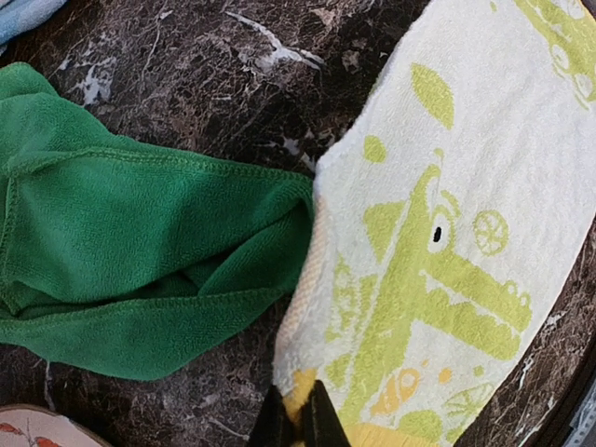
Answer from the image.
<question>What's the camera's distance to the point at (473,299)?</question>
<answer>Approximately 0.175 metres.</answer>
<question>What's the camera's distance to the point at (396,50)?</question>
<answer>Approximately 0.161 metres.</answer>
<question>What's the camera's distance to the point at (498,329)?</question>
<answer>Approximately 0.179 metres.</answer>
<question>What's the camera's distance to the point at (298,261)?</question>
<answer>Approximately 0.158 metres.</answer>
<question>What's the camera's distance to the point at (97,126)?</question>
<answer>Approximately 0.138 metres.</answer>
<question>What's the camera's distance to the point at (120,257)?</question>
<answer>Approximately 0.136 metres.</answer>
